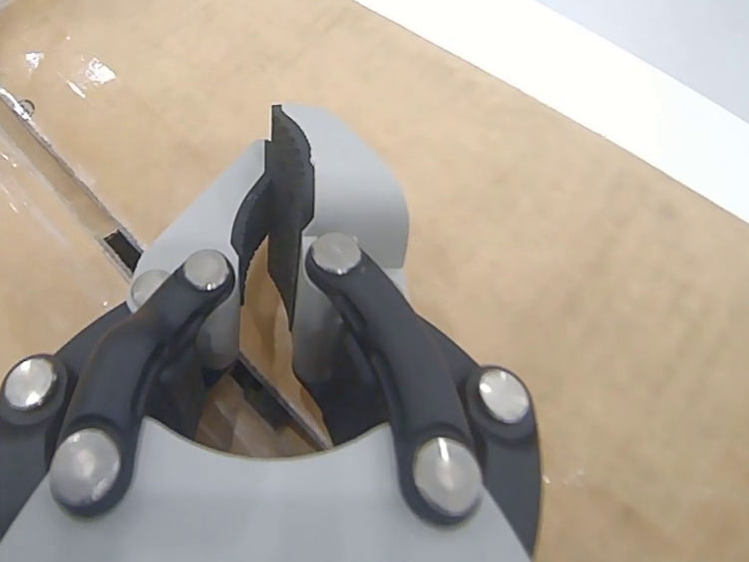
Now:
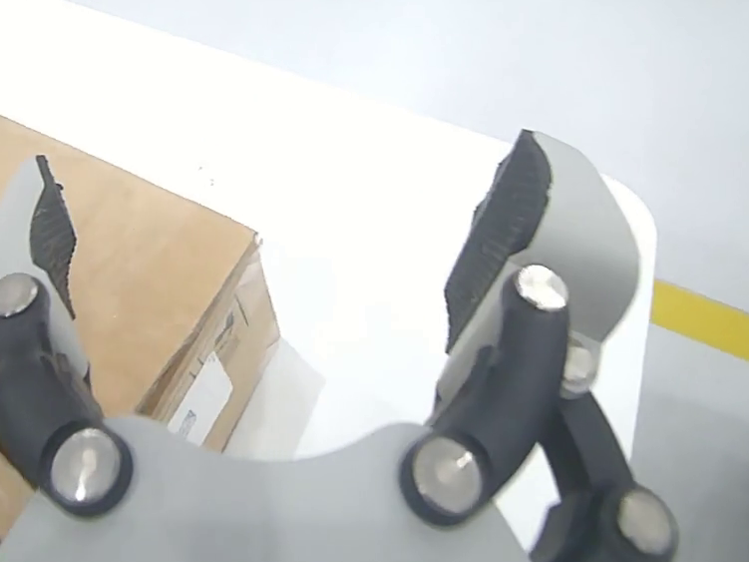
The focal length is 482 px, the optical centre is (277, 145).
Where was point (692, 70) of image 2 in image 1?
out of view
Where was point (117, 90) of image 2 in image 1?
[390, 14]
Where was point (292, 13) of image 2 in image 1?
out of view
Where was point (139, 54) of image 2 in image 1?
out of view
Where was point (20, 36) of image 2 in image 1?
out of view
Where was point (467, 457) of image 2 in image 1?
on the gripper
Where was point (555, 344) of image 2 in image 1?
on the gripper
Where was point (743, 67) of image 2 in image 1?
out of view
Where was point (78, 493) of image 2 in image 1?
on the gripper
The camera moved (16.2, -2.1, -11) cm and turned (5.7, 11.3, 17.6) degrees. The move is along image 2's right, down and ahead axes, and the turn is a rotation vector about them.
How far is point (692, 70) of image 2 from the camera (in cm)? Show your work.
Match in image 1: out of view, so can't triangulate
Depth ≈ 127.9 cm
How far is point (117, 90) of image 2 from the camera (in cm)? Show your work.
Match in image 1: (390, 14)
Lens distortion: small
With the camera's turn undone = (390, 14) rotated by (-5.7, -11.3, -17.6) degrees = (257, 53)
Disparity in x = 257 − 117 = 140 px
Pixels from centre = 257 − 277 = -20 px
Depth = (focal length × move right − pixels from centre × move ahead) ÷ disparity = (482 × 16.2 − (-20) × (-11)) ÷ 140 = (7808.4 − 220) ÷ 140 = 7588.4 ÷ 140 = 54.2 cm
